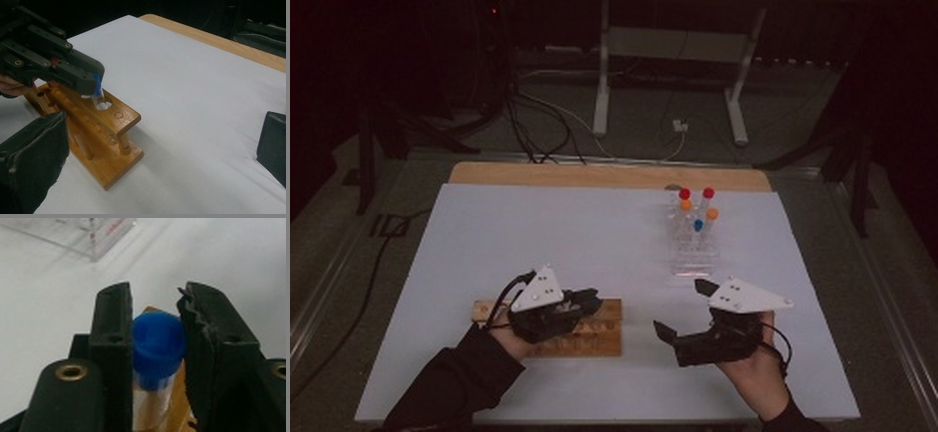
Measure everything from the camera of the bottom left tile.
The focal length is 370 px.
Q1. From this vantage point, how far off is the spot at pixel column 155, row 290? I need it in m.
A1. 0.300 m

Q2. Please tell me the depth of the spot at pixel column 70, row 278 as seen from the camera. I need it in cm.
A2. 30.4 cm

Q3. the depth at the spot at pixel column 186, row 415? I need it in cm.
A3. 11.8 cm

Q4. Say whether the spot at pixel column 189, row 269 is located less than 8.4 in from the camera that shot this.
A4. no

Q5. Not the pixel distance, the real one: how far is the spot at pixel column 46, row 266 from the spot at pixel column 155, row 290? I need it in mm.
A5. 97 mm

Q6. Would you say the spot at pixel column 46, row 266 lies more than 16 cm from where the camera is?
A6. yes

